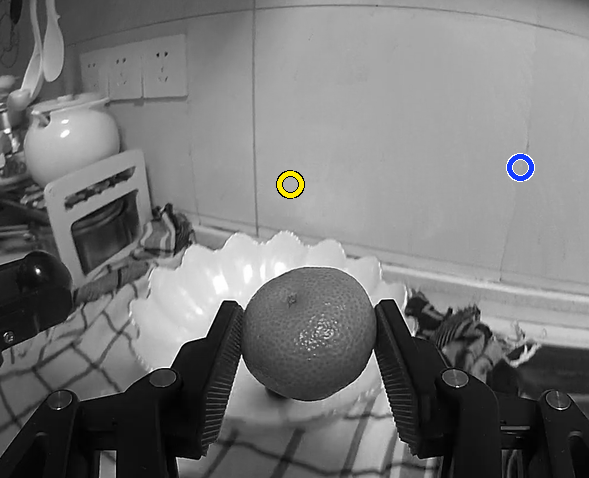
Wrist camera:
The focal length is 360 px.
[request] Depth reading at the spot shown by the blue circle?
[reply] 34.5 centimeters
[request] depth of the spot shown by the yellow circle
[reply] 47.1 centimeters
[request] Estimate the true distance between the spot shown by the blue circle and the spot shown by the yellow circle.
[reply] 28.8 centimeters
